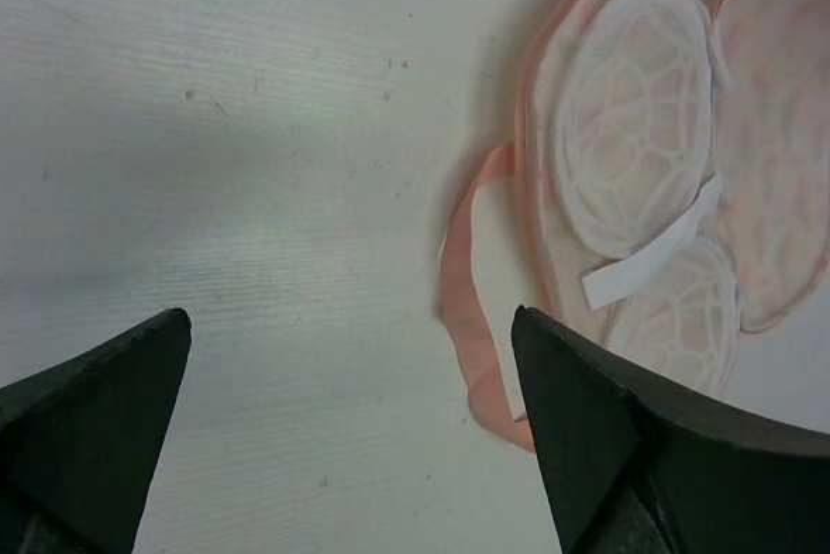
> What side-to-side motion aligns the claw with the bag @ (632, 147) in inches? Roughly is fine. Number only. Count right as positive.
6
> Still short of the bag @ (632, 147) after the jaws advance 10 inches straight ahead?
No.
